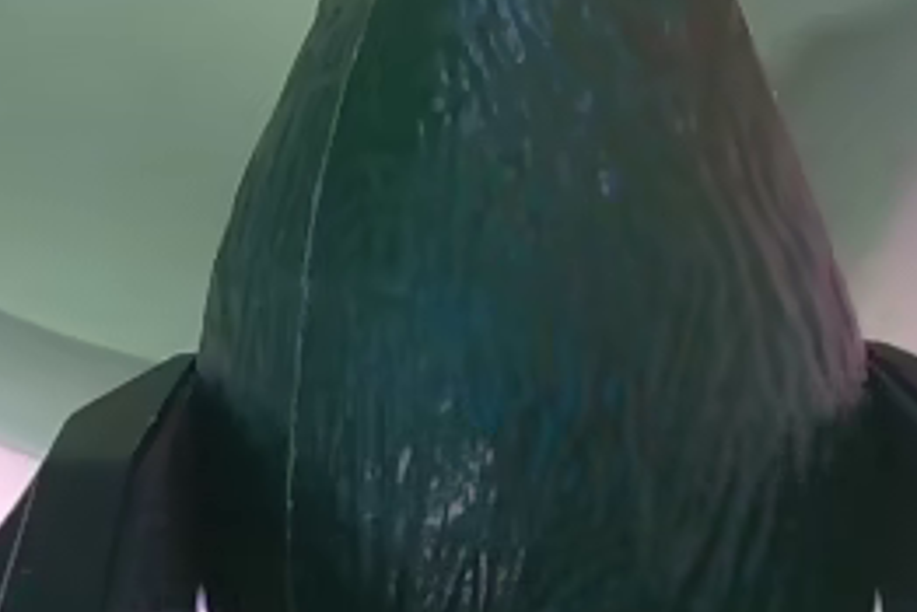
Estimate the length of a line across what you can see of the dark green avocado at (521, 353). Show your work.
Physical size ≈ 5.8 cm
Endpoints: (198, 368), (859, 339)
Size in pixels = √((859 − 198)² + (368 − 339)²) = 662 px
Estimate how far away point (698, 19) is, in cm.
11.3
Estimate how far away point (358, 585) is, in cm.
10.8
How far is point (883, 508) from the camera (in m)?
0.126
